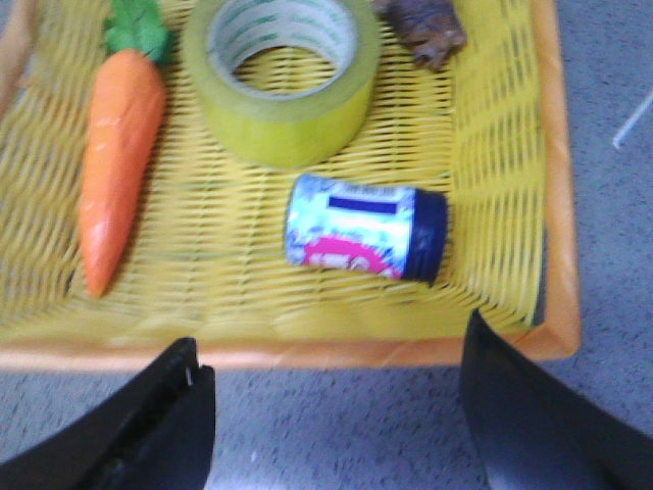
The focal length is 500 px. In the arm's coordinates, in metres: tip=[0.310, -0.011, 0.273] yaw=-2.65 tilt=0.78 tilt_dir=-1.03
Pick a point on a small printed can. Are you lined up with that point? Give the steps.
Small printed can: pixel (365, 227)
Spot straight below the gripper: (351, 419)
Offset right in the image ~ 0.012 m
Offset up in the image ~ 0.083 m
Image right, in the arm's axes = (cos(yaw), sin(yaw)) = (cos(-2.65), sin(-2.65)) = (-0.882, -0.472)
Image up, in the arm's axes = (-sin(yaw), cos(yaw)) = (0.472, -0.882)
Move = offset right * image right + offset up * image up = 0.012 * (-0.882, -0.472) + 0.083 * (0.472, -0.882) = (0.029, -0.079) m
New position = tip + move = (0.310, -0.011) + (0.029, -0.079) = (0.339, -0.090) m
Length of the move = sqrt(0.029**2 + (-0.079)**2) = 0.084 m
Lined up (within 0.02 m)? 0.084 >= 0.02, so no
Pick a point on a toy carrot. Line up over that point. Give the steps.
Toy carrot: pixel (116, 153)
Spot straight below the gripper: (351, 419)
Offset right in the image ~ -0.126 m
Offset up in the image ~ 0.140 m
Image right, in the arm's axes = (cos(yaw), sin(yaw)) = (cos(-2.65), sin(-2.65)) = (-0.882, -0.472)
Image up, in the arm's axes = (-sin(yaw), cos(yaw)) = (0.472, -0.882)
Move = offset right * image right + offset up * image up = -0.126 * (-0.882, -0.472) + 0.140 * (0.472, -0.882) = (0.177, -0.064) m
New position = tip + move = (0.310, -0.011) + (0.177, -0.064) = (0.487, -0.075) m
Length of the move = sqrt(0.177**2 + (-0.064)**2) = 0.188 m
Already lined up (within 0.02 m)? 0.188 >= 0.02, so no
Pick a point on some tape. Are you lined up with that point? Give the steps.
Tape: pixel (284, 76)
Spot straight below the gripper: (351, 419)
Offset right in the image ~ -0.037 m
Offset up in the image ~ 0.218 m
Image right, in the arm's axes = (cos(yaw), sin(yaw)) = (cos(-2.65), sin(-2.65)) = (-0.882, -0.472)
Image up, in the arm's axes = (-sin(yaw), cos(yaw)) = (0.472, -0.882)
Move = offset right * image right + offset up * image up = -0.037 * (-0.882, -0.472) + 0.218 * (0.472, -0.882) = (0.136, -0.175) m
New position = tip + move = (0.310, -0.011) + (0.136, -0.175) = (0.446, -0.186) m
Length of the move = sqrt(0.136**2 + (-0.175)**2) = 0.222 m
Lined up (within 0.02 m)? 0.222 >= 0.02, so no
